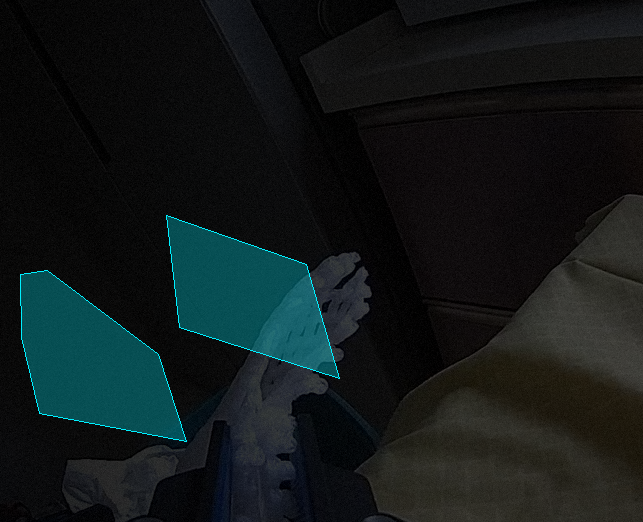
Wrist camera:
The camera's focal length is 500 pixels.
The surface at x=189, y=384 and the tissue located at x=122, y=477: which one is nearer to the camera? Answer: tissue located at x=122, y=477
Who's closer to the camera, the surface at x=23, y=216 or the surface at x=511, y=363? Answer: surface at x=511, y=363
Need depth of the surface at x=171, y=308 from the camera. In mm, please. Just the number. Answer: 1250
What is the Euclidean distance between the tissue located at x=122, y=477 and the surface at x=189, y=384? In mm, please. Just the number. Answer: 1441
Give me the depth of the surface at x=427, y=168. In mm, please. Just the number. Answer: 626
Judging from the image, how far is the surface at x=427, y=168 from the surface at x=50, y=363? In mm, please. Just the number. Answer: 1200
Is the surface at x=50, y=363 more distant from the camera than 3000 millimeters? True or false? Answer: False.
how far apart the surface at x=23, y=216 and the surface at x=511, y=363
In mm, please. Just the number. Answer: 1346
